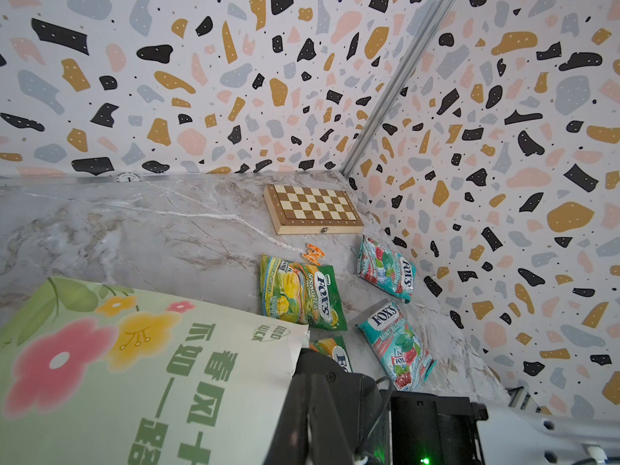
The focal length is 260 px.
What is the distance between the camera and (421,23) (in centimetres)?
64.3

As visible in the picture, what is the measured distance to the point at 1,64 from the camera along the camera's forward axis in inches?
13.63

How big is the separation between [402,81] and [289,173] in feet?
1.240

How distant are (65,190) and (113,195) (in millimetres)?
64

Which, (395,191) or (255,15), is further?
(395,191)

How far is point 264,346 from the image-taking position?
0.181 metres

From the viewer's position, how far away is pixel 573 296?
52.7 centimetres

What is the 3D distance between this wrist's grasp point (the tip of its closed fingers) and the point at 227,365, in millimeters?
100

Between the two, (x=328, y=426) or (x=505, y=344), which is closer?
(x=328, y=426)

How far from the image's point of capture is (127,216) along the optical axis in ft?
1.485

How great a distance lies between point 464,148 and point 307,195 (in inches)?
15.62

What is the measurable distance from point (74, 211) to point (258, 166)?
1.278 ft

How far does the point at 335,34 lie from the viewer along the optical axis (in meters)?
0.553

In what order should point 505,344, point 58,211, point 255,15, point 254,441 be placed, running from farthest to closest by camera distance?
point 505,344
point 255,15
point 58,211
point 254,441

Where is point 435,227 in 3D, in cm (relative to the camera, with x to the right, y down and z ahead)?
(34.6, -1.1, 71.6)

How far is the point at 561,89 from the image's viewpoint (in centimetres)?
51.2

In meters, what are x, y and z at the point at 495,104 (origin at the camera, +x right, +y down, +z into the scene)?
(0.410, -0.263, 0.588)

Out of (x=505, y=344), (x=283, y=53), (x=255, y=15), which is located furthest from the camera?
(x=505, y=344)

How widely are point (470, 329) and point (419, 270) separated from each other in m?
0.192

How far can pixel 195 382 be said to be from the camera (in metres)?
0.164

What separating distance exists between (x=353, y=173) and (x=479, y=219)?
0.402 m

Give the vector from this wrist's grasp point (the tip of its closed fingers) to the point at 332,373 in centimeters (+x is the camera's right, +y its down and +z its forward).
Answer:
(1.4, 3.0, 7.4)

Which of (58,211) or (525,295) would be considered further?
(525,295)

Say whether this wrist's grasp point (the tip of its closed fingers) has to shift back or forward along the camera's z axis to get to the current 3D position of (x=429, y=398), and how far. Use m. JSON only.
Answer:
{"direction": "forward", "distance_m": 0.109}

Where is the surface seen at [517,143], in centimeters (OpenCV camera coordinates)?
(44.7, -17.8, 56.8)

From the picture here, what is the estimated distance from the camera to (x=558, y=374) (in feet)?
1.831

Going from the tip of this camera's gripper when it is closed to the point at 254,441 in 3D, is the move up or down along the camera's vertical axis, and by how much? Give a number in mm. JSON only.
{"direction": "down", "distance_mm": 53}
